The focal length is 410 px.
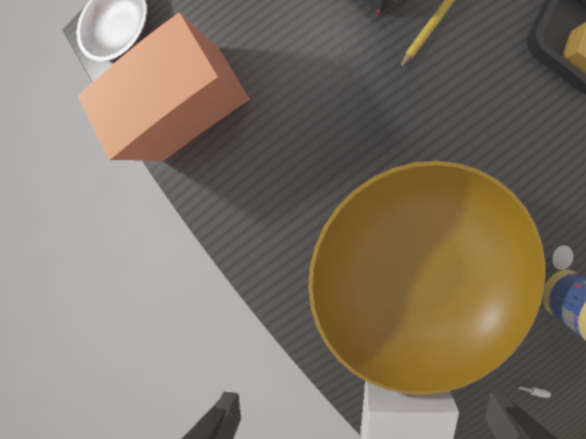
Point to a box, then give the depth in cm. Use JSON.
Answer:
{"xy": [407, 430], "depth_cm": 30.2}

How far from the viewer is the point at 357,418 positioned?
382 mm

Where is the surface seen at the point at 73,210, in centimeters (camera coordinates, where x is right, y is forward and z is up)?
(-78.3, 132.1, 3.3)

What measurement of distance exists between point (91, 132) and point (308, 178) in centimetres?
119.0

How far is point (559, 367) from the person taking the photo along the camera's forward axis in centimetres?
34.6

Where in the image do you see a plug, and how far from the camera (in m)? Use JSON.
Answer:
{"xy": [535, 391], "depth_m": 0.345}

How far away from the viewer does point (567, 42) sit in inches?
11.97

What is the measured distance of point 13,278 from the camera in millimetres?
1405

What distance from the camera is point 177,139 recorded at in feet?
1.131

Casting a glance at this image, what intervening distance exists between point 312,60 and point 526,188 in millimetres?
228

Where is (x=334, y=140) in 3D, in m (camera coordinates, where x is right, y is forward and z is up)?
(0.036, 0.353, 0.069)

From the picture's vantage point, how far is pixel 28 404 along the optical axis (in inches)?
58.52

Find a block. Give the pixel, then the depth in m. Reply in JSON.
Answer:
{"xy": [162, 94], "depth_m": 0.275}

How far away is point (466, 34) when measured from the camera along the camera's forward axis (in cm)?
32.5

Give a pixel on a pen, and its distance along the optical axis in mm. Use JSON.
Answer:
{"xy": [435, 20], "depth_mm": 320}

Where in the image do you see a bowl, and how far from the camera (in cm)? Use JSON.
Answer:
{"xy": [427, 278], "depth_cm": 35.2}

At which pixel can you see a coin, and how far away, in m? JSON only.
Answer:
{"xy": [562, 257], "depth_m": 0.332}

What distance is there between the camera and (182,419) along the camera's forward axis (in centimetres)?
135.9
